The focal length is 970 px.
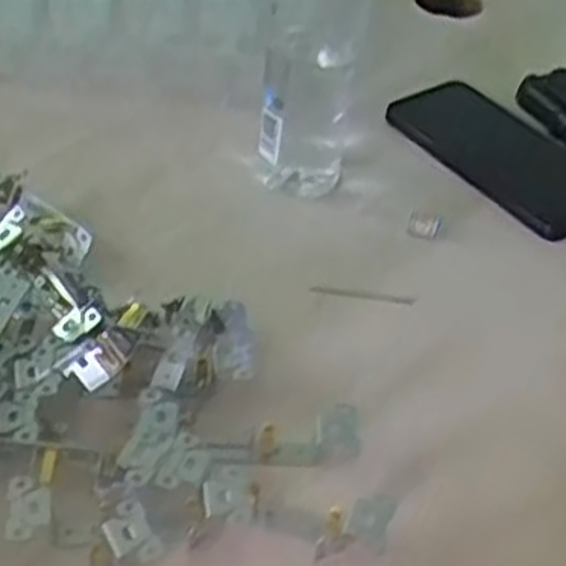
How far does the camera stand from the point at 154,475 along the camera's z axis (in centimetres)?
43.3

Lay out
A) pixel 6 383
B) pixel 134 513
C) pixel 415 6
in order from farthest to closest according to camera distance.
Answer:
pixel 415 6 → pixel 6 383 → pixel 134 513

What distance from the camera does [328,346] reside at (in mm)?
539

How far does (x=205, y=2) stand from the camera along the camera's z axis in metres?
0.70

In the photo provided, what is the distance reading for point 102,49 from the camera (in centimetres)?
68.5

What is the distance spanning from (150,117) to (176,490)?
32.8 centimetres

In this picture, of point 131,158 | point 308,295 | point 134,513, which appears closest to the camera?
point 134,513

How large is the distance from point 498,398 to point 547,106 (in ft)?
1.00

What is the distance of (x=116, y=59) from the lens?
68.4 centimetres

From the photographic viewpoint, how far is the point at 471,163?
2.324 ft

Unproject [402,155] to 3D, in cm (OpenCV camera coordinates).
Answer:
(8.2, -8.7, 68.1)

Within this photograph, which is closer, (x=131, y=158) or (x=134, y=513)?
(x=134, y=513)

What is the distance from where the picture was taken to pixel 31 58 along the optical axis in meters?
0.68

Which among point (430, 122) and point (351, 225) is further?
point (430, 122)

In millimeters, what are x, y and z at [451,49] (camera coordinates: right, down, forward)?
(147, -204, 878)

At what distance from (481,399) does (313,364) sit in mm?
91

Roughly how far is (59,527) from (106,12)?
39.0 centimetres

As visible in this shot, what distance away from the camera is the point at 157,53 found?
687mm

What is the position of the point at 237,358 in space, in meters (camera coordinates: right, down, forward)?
(-0.023, 0.039, 0.495)

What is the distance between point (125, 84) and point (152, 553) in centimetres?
38.2

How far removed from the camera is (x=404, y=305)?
22.51 inches

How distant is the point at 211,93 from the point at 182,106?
0.074 ft

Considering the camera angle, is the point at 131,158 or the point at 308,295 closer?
the point at 308,295
